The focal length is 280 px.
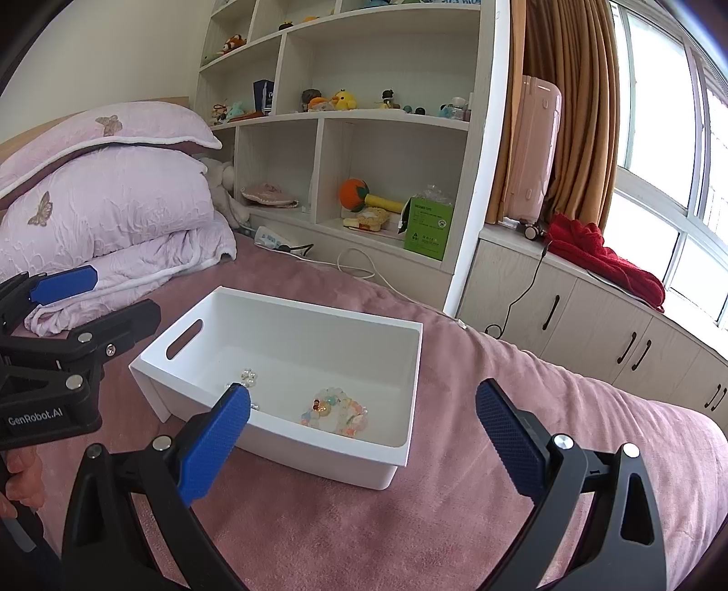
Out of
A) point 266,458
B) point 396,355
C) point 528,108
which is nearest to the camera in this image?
point 266,458

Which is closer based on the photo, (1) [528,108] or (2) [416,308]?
(2) [416,308]

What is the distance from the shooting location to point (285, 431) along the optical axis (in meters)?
0.19

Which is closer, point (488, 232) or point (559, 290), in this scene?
point (559, 290)

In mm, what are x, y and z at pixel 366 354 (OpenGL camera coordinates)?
(4, -65, -347)

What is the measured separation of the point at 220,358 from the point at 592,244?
109.1 cm

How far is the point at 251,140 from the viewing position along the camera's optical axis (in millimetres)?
772

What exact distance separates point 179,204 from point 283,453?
0.50m

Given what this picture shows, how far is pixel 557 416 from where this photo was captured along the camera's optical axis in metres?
0.31

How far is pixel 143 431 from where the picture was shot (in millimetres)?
241

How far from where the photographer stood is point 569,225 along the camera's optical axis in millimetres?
828

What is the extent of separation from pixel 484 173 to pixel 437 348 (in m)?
0.41

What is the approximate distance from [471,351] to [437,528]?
0.954 feet

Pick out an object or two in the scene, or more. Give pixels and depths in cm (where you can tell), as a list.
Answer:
- white box [296, 439]: 18.4 cm
- colorful bead bracelet [336, 412]
- pink bed [523, 364]: 40.7 cm

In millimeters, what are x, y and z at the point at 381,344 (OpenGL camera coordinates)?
(21, -50, -336)

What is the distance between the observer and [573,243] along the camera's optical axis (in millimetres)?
764

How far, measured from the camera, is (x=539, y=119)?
0.68 metres

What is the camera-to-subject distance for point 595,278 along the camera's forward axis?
0.65 m
